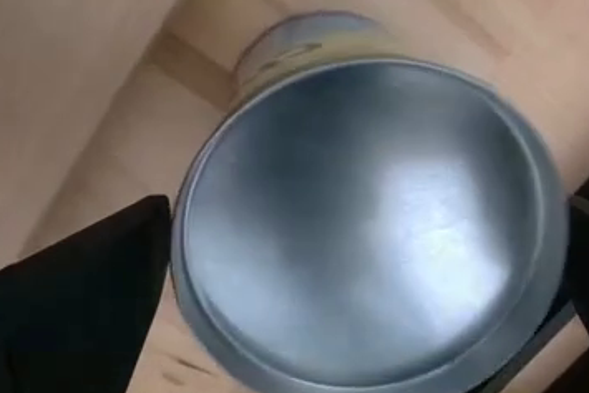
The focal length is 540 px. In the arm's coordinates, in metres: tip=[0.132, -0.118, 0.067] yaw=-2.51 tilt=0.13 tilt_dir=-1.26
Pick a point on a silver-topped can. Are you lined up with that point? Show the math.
Silver-topped can: at (372, 237)
Spot straight below the gripper: (370, 213)
Offset right in the image ≈ -0.001 m
Offset up in the image ≈ 0.000 m
Image right, in the arm's axes = (cos(yaw), sin(yaw)) = (cos(-2.51), sin(-2.51)) = (-0.807, -0.590)
Image up, in the arm's axes = (-sin(yaw), cos(yaw)) = (0.590, -0.807)
Move = offset right * image right + offset up * image up = -0.001 * (-0.807, -0.590) + 0.000 * (0.590, -0.807) = (0.001, 0.001) m
Goal = tip + move = (0.132, -0.118) + (0.001, 0.001) = (0.133, -0.117) m
Length of the move = sqrt(0.001^2 + 0.001^2) = 0.001 m
Lined up (within 0.02 m)? 0.001 < 0.02, so yes
